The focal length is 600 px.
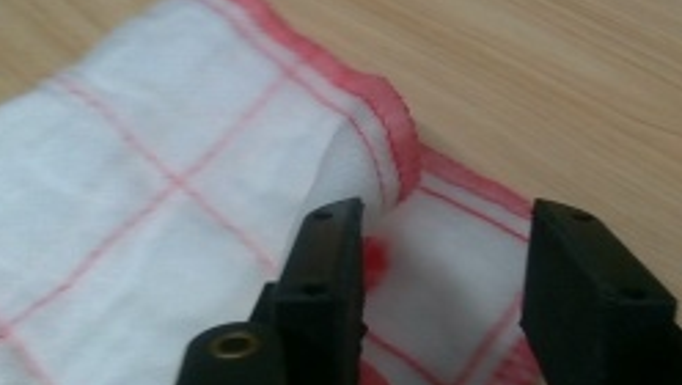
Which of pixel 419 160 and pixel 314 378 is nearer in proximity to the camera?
pixel 314 378

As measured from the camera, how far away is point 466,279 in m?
0.125

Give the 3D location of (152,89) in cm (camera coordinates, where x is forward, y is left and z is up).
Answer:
(14.2, 4.3, 2.3)

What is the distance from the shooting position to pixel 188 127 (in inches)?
5.45

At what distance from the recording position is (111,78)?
14.3 centimetres

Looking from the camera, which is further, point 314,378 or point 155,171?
point 155,171

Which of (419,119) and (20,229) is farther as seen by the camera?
(419,119)

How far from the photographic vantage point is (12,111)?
0.457ft

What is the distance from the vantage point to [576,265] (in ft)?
0.250

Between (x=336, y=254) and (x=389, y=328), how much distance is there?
4.7cm

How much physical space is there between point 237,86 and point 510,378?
8.8cm

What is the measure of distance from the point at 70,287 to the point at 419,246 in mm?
71

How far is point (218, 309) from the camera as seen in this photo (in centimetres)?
11.9

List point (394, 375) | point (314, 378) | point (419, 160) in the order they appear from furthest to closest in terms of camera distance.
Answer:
point (419, 160), point (394, 375), point (314, 378)

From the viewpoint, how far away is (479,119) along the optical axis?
149 millimetres

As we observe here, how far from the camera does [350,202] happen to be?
9.8 centimetres

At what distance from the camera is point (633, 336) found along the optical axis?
67 millimetres

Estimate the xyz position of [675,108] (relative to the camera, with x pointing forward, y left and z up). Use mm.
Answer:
(146, -85, 21)

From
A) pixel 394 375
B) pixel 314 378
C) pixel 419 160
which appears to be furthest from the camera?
pixel 419 160

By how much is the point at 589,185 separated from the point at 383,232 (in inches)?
2.06

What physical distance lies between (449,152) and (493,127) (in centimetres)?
1.4

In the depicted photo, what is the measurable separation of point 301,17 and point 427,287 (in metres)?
0.089

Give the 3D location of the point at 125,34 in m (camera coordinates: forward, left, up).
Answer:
(0.150, 0.051, 0.038)
